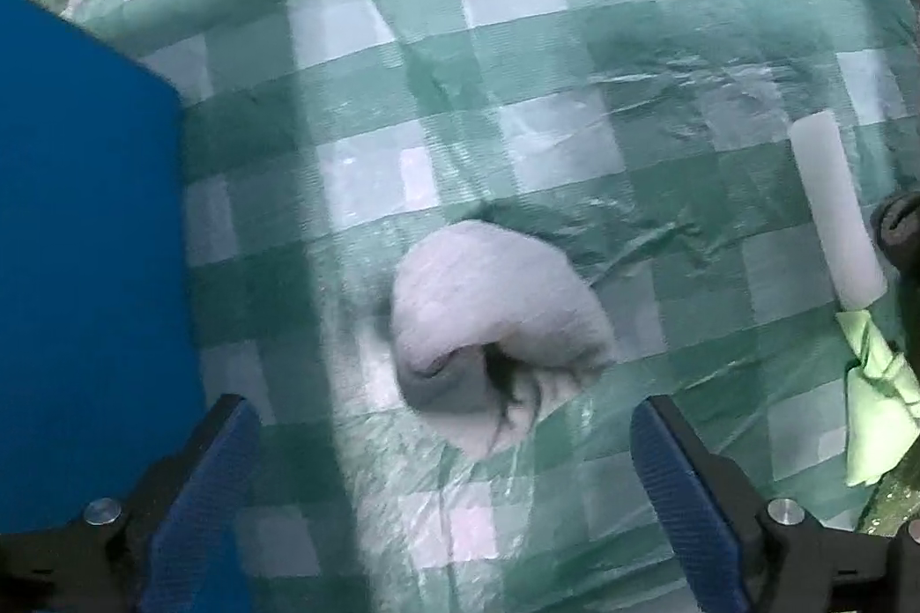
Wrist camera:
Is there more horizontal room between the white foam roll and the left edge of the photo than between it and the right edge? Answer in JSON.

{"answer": "yes"}

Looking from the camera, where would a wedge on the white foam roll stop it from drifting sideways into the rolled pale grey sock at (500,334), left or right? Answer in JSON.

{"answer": "left"}

